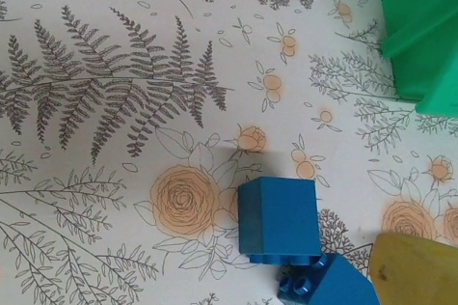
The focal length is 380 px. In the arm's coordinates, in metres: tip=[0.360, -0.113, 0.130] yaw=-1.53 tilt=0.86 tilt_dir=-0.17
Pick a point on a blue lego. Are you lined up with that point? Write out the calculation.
Blue lego: at (330, 295)
Spot straight below the gripper: (131, 264)
Offset right in the image ≈ 0.093 m
Offset up in the image ≈ -0.016 m
Image right, in the arm's axes = (cos(yaw), sin(yaw)) = (cos(-1.53), sin(-1.53)) = (0.041, -0.999)
Image up, in the arm's axes = (-sin(yaw), cos(yaw)) = (0.999, 0.041)
Move = offset right × image right + offset up × image up = 0.093 × (0.041, -0.999) + (-0.016) × (0.999, 0.041) = (-0.012, -0.094) m
Target = tip + move = (0.360, -0.113) + (-0.012, -0.094) = (0.348, -0.207) m
Distance to move = √((-0.012)² + (-0.094)²) = 0.095 m
Lined up (within 0.02 m)? 0.095 ≥ 0.02, so no
